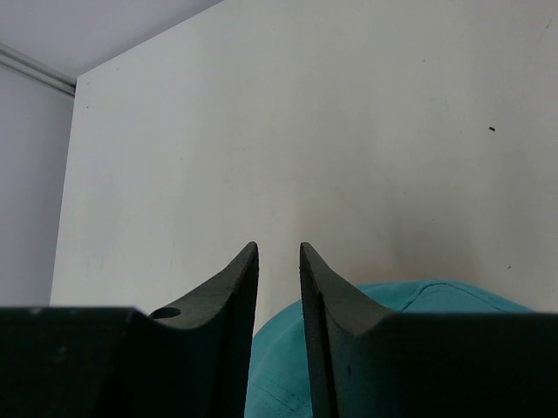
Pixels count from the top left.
- Estimate the camera's range to the spot at pixel (17, 82). No need to be exact.
- 666 mm.
- How far off is the spot at pixel (7, 180) from whoever took this picture? No need to be exact.
- 631 mm.
- Give me the range from the camera to the spot at pixel (221, 208). No need to be exact.
- 461 mm.
- Of the spot at pixel (188, 208) and the spot at pixel (464, 260), which has the smaller depth?
- The spot at pixel (464, 260).
- How far back from the lens is the spot at pixel (438, 395)? No need to be exact.
- 31 mm.
- What is the distance between the camera and the spot at pixel (239, 38)? No need to be exact.
- 502 mm.
- Any idea how far the spot at pixel (239, 38) is from the spot at pixel (438, 395)? No need to be exact.
- 551 mm.
